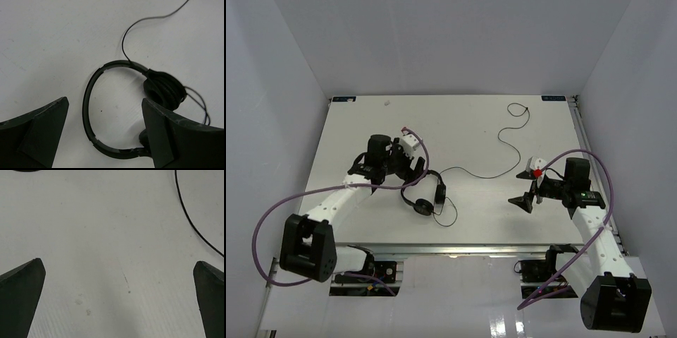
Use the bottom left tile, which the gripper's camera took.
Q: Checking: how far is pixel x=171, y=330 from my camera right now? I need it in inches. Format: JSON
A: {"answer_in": 11.0}
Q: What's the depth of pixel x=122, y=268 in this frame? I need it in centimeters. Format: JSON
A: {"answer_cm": 29.6}
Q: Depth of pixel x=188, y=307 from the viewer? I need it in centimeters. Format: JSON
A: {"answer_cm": 28.6}
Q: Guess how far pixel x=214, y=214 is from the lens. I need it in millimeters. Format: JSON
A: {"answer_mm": 316}
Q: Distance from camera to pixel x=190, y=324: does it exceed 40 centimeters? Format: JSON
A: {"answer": false}
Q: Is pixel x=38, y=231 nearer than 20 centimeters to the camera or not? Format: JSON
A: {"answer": false}
